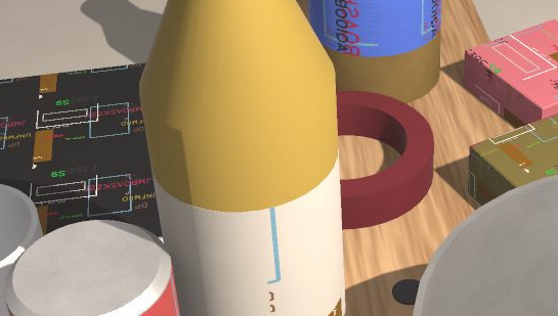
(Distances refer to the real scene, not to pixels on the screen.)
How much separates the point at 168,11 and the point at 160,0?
0.47 metres

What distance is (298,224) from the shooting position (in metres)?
0.44

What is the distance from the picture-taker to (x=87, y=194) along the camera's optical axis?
656 mm

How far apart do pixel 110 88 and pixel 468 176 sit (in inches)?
9.61

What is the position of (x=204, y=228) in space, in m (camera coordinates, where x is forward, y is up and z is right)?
(0.440, -0.027, -0.029)

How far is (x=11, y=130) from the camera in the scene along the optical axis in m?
0.71

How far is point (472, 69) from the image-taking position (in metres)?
0.74

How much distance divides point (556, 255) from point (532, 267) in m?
0.01

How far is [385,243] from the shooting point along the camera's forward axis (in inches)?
25.01

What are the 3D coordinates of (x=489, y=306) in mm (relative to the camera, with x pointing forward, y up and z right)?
(511, -67, 96)

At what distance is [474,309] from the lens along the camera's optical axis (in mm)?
503

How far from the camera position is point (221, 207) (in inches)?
16.94

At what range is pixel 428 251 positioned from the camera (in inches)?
24.73

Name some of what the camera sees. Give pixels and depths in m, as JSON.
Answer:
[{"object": "box", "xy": [541, 73], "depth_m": 0.710}, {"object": "coin", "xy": [405, 291], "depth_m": 0.601}]
